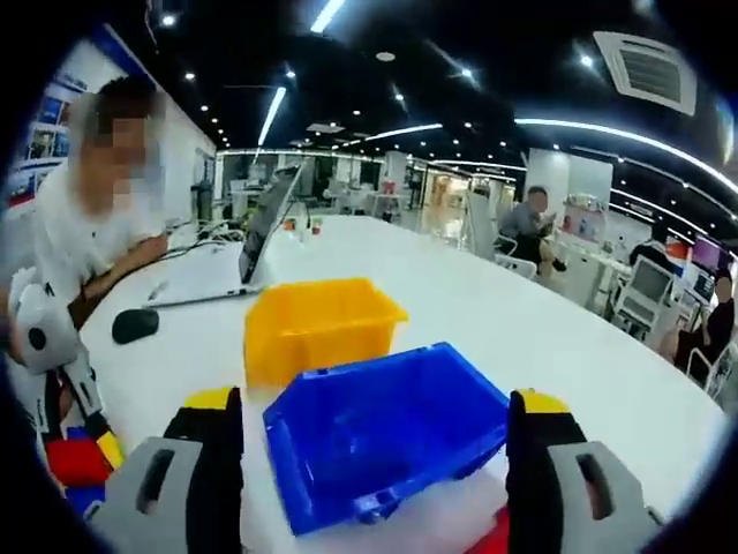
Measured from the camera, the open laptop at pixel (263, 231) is 432 mm away.
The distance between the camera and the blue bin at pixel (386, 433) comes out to 195 mm.
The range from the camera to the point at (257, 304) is 287 mm.
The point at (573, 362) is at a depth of 300 mm.
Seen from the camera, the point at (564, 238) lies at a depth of 2528 mm.
